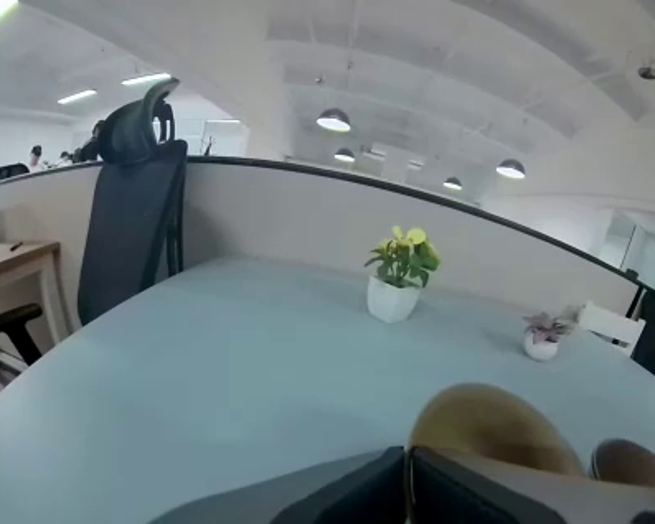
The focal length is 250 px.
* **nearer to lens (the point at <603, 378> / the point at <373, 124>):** point at <603, 378>
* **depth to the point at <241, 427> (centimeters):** 17
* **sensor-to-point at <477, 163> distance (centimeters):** 483
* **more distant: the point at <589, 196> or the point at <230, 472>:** point at <589, 196>
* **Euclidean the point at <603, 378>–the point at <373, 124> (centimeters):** 586
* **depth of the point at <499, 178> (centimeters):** 470
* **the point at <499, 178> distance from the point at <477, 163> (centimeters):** 59
